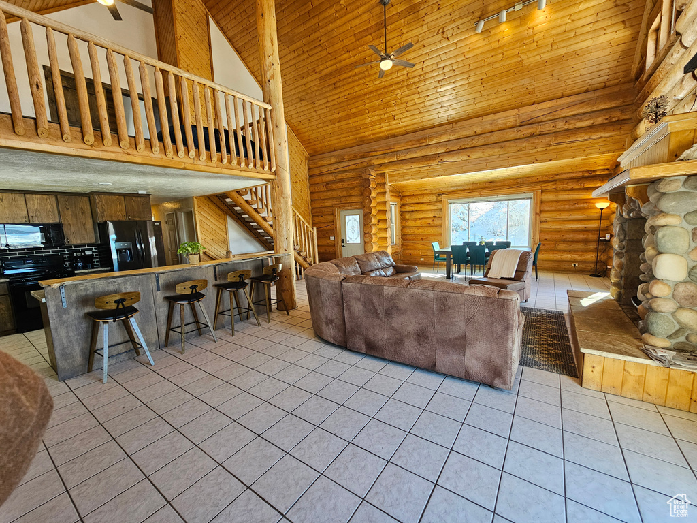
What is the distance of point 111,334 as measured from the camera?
10.6 feet

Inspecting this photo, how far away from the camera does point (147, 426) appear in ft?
7.17

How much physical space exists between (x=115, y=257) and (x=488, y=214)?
29.5 ft

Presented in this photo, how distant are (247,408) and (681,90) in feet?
17.2

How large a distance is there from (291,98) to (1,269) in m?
6.34

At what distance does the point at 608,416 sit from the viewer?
2.13 m

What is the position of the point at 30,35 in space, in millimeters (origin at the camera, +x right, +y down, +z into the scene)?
(-2581, -1834, 2416)

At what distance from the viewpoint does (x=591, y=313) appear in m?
3.28

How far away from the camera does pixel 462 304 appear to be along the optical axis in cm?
246

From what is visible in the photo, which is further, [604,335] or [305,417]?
[604,335]

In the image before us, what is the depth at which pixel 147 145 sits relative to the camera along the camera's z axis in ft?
10.6

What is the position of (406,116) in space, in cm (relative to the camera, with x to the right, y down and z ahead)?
(132, -331, 677)

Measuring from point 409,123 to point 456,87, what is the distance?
1.31 meters

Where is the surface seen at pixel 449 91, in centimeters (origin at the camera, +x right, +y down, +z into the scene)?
(203, -340, 596)

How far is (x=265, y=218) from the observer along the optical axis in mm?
6672

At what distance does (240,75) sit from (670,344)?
8.87 meters

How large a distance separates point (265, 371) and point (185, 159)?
8.58ft

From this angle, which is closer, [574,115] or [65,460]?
[65,460]

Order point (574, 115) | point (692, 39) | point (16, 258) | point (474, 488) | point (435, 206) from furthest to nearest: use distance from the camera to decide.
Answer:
point (435, 206) > point (574, 115) > point (16, 258) > point (692, 39) > point (474, 488)

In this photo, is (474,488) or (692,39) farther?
(692,39)

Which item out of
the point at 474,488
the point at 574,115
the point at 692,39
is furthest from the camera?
the point at 574,115

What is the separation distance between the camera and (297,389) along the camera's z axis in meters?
2.60

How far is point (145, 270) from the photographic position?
351 cm
